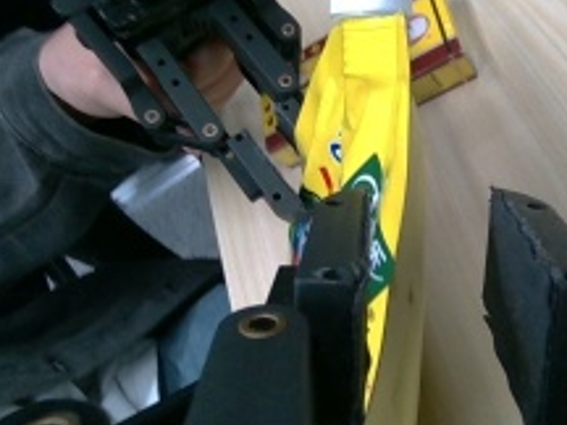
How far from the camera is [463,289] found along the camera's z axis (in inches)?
9.76

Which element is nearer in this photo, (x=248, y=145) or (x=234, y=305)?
(x=248, y=145)

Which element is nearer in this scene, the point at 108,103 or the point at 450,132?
the point at 450,132

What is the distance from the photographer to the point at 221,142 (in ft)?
0.742

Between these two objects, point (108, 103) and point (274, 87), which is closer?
point (274, 87)

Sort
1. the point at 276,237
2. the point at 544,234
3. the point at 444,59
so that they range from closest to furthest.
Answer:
the point at 544,234 < the point at 444,59 < the point at 276,237

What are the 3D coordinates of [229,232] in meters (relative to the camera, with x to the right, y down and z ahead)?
(-0.031, 0.012, 0.354)

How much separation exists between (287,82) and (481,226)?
0.109m

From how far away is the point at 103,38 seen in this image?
0.237 m

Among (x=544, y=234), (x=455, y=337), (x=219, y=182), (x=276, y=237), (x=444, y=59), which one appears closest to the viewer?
(x=544, y=234)

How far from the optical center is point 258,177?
0.716 ft

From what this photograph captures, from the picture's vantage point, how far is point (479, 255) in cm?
24.8

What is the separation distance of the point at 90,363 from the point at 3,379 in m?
0.060

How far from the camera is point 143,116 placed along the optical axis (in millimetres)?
236

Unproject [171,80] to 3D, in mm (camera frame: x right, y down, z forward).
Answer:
(-43, -52, 232)

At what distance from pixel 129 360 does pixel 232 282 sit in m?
0.200

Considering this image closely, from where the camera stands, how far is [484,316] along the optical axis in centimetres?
23.8

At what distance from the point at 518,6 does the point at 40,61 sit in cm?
27.0

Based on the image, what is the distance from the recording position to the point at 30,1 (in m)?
1.159

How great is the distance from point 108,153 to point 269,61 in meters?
0.180

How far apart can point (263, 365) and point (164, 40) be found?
0.201 m

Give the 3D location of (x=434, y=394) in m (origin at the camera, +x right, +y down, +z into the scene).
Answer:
(0.065, 0.078, 0.241)

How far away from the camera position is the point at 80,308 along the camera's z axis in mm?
516
